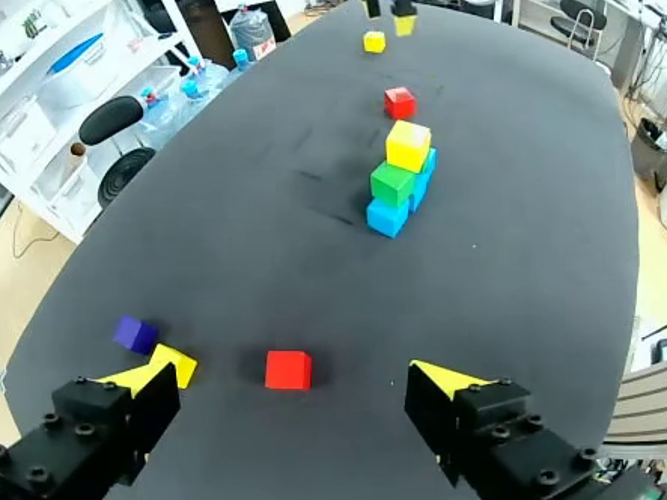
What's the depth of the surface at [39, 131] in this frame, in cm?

It's roughly 81.9 cm from the lens.

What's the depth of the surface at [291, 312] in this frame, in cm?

It's roughly 28.4 cm from the lens.

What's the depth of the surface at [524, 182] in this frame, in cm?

It's roughly 32.2 cm from the lens.

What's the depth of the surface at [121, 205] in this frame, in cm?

It's roughly 38.3 cm from the lens.

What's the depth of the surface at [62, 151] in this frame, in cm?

It's roughly 109.3 cm from the lens.

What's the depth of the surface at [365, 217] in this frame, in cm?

It's roughly 32.3 cm from the lens.

